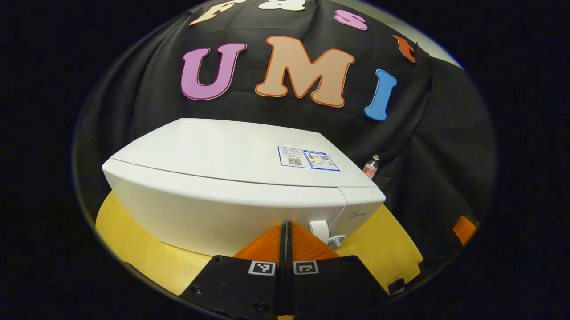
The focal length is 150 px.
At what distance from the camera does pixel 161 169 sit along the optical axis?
10.7cm

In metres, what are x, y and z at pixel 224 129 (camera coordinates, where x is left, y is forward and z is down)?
(0.113, 0.243, -0.073)

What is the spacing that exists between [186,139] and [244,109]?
1.209ft

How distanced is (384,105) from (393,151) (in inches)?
11.67

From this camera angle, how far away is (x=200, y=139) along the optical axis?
18.4 centimetres

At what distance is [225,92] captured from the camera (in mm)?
444

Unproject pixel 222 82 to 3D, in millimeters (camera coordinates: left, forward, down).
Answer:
(234, 420, -346)

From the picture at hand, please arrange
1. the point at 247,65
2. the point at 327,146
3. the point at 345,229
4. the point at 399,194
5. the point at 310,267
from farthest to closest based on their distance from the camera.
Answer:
the point at 399,194
the point at 247,65
the point at 327,146
the point at 345,229
the point at 310,267

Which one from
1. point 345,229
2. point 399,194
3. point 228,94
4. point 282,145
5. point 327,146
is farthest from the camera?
point 399,194

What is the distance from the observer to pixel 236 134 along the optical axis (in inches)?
8.95

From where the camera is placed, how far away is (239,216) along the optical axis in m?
0.117

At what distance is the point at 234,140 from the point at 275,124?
356mm

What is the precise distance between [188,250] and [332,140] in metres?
0.638

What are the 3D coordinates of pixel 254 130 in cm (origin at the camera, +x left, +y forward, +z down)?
(5.8, 26.5, -7.2)

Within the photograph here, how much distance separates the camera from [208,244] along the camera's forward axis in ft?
0.499

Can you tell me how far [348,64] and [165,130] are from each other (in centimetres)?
63.1

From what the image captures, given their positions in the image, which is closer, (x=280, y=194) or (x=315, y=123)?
(x=280, y=194)

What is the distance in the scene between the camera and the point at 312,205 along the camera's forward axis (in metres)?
0.122

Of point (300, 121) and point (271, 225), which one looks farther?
point (300, 121)

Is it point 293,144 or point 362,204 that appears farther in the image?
point 293,144

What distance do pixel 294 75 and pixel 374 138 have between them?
480mm

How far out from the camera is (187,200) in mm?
100

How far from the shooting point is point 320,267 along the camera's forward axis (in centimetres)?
6.1
